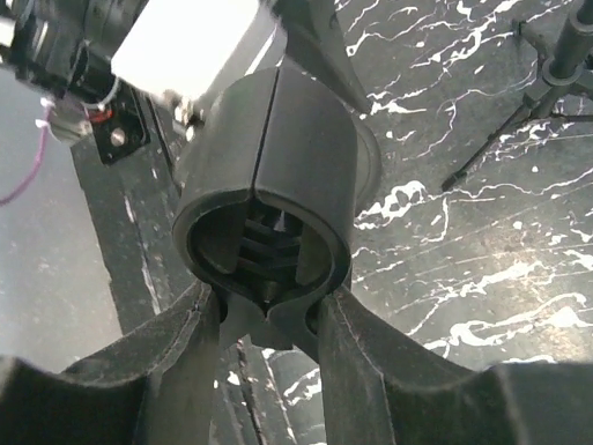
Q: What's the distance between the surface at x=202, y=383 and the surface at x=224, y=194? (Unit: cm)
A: Just about 4.4 cm.
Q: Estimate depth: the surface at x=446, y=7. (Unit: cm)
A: The surface at x=446, y=7 sits about 42.9 cm away.
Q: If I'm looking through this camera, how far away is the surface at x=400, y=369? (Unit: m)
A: It's 0.073 m away.
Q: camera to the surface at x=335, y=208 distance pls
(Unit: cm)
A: I'd say 10.8 cm.
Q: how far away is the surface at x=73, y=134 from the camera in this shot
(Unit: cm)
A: Around 56.6 cm.
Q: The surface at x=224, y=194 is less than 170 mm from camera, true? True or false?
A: True
